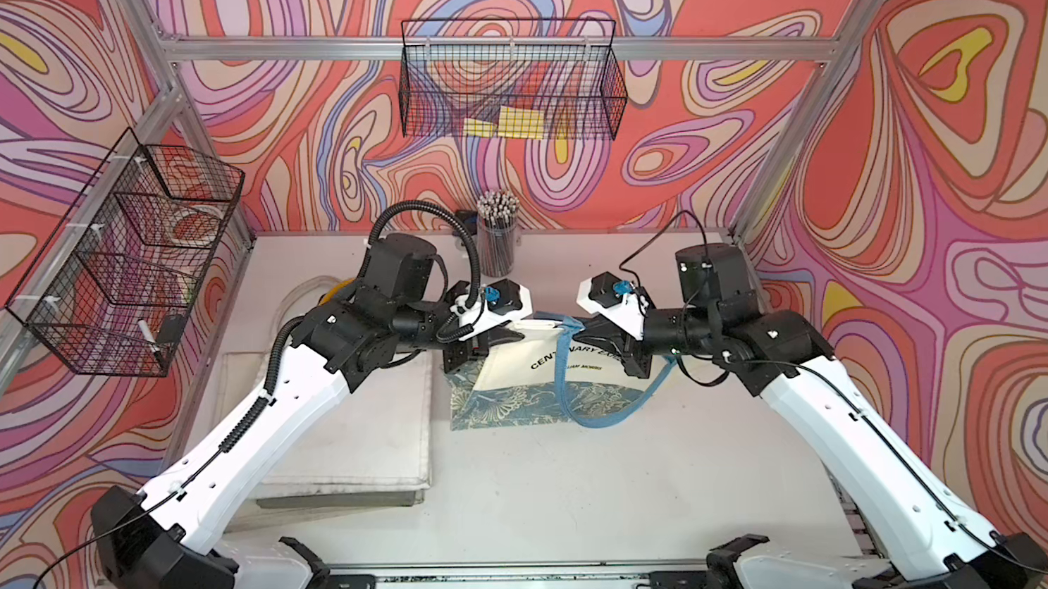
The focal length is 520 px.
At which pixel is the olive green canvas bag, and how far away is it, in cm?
(311, 499), 80.7 cm
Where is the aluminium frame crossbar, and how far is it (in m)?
(225, 46), 0.910 m
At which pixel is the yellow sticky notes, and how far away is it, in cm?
(512, 122), 93.3 cm
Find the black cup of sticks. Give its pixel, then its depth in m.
(499, 211), 1.017 m
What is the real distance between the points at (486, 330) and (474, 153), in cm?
63.0
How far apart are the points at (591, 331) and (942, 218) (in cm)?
53.9
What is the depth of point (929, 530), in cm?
40.0
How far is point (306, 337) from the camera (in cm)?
50.0
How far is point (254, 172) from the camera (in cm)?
113.5
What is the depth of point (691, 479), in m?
0.87
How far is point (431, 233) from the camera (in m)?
1.28
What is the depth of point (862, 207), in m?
0.88
